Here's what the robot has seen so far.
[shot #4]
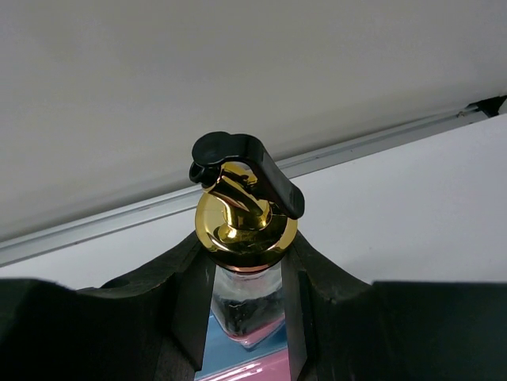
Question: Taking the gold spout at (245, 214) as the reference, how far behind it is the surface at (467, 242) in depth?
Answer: 329 millimeters

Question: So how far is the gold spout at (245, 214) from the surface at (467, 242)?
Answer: 445 millimeters

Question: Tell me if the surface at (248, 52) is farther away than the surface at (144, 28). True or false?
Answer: True

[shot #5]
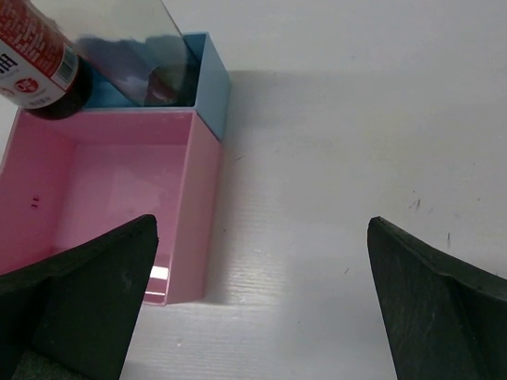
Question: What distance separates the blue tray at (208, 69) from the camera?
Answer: 313 millimeters

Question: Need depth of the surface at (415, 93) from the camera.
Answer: 329 millimeters

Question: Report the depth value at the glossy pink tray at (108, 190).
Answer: 370 millimeters

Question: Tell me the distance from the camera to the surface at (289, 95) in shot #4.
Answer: 425 millimeters

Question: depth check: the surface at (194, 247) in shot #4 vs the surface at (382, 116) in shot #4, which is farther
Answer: The surface at (382, 116) in shot #4

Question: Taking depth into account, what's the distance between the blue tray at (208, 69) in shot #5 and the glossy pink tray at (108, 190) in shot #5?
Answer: 159 millimeters

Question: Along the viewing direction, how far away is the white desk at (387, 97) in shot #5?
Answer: 334 millimeters

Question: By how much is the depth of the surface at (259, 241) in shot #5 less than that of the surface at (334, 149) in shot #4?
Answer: 217 millimeters

